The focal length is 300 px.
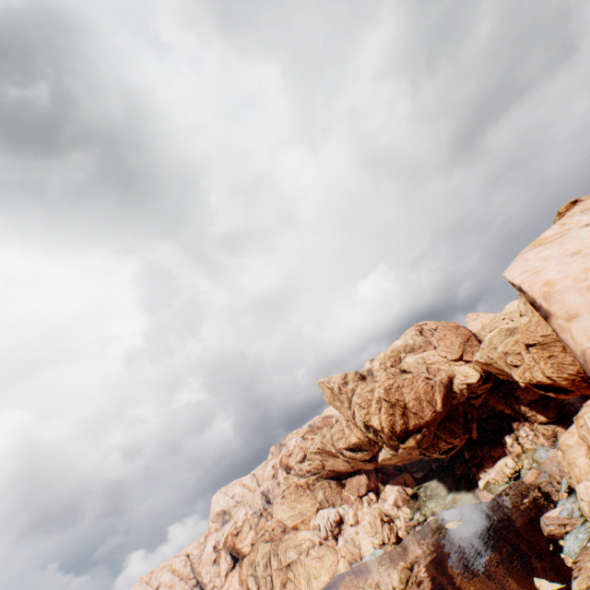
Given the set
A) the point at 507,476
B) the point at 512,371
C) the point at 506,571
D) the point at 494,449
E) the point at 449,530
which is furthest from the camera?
the point at 494,449

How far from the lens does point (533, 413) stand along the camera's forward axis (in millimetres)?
77938

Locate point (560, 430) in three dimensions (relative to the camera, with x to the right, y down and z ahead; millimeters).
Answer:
(67786, 34657, 75188)

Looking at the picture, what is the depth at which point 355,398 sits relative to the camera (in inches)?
3073

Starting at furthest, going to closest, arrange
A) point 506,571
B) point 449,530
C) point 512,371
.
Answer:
point 449,530 → point 512,371 → point 506,571

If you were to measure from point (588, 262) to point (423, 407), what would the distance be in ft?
236

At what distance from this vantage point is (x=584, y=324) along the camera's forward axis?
19.6 feet

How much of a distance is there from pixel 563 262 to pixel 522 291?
1.14m

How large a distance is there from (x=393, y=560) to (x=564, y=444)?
48864mm

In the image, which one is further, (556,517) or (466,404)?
(466,404)

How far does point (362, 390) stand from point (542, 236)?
7298 cm

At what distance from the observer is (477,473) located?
2975 inches

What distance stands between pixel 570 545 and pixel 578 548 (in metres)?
1.64

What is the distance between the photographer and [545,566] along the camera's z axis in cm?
4081

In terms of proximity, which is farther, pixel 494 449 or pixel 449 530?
pixel 494 449

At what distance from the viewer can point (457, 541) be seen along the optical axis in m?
60.4

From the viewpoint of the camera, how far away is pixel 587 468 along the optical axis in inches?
1678

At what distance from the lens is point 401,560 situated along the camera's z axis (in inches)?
2677

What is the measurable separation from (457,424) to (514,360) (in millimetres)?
27613

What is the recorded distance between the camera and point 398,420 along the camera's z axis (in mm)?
69625

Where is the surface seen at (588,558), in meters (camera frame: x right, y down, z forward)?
(15.44, 13.84, 15.51)

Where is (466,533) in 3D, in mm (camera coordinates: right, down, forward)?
(35606, 49352, 61094)

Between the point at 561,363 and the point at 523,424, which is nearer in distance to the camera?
the point at 561,363
